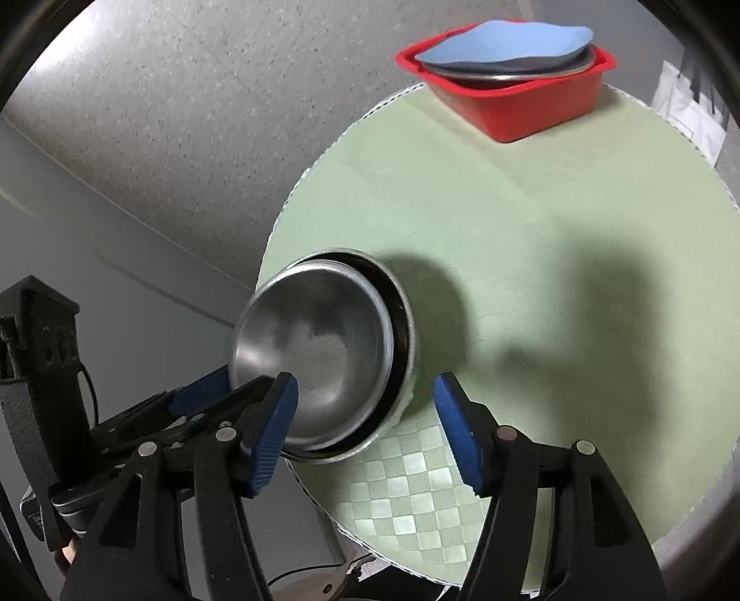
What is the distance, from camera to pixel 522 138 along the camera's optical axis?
217mm

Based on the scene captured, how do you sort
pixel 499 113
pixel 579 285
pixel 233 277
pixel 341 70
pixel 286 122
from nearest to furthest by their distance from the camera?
pixel 579 285
pixel 499 113
pixel 341 70
pixel 286 122
pixel 233 277

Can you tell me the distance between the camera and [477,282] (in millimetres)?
197

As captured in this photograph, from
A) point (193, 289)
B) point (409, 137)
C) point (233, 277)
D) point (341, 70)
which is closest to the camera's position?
point (409, 137)

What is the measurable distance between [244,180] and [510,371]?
1.11 meters

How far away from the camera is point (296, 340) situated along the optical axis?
0.20 metres

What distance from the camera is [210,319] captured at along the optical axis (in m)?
1.09

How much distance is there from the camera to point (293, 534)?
71.3 cm

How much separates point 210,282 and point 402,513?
1295 mm

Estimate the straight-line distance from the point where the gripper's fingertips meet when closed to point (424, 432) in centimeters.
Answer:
7.4

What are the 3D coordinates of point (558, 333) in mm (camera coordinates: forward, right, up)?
(156, 127, -17)

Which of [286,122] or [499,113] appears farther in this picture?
[286,122]

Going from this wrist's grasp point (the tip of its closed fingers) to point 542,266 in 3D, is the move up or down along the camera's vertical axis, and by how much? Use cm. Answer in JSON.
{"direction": "up", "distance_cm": 6.6}

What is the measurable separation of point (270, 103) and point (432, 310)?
37.25 inches

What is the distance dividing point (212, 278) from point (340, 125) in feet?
2.91

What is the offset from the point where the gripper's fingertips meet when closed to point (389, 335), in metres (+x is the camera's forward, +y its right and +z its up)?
(0.030, 0.013, 0.021)

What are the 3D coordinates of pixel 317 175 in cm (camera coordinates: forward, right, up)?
(33.9, -6.1, 17.1)

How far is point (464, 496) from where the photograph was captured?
143 millimetres

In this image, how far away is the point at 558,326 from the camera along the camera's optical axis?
15.8cm

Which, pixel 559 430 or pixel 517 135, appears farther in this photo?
pixel 517 135

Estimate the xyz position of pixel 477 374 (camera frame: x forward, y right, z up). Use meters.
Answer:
(0.175, 0.075, -0.044)

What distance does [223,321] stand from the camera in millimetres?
1158

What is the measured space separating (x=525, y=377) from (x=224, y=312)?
1.27 meters

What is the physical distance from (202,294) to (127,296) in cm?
39.0

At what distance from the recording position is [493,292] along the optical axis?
18.9 centimetres

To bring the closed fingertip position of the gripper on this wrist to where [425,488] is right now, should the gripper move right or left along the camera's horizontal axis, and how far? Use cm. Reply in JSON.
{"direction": "right", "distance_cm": 3.8}

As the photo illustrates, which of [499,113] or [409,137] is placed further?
[409,137]
